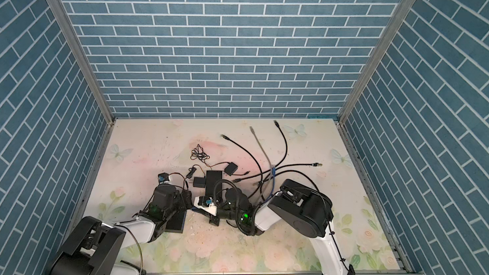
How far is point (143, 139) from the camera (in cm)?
115.3
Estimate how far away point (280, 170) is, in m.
1.043
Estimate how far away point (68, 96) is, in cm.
93.0
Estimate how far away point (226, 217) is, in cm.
83.0
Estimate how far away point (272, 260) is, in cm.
81.4
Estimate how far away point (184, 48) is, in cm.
98.8
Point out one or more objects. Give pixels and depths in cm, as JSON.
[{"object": "black power adapter", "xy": [232, 167], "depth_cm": 103.6}, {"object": "black short ethernet cable", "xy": [224, 136], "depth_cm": 115.9}]
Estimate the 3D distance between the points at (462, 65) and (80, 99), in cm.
128.9
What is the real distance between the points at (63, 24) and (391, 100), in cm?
125.7
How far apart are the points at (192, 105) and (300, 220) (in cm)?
83.0
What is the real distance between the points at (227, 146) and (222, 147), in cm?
2.7
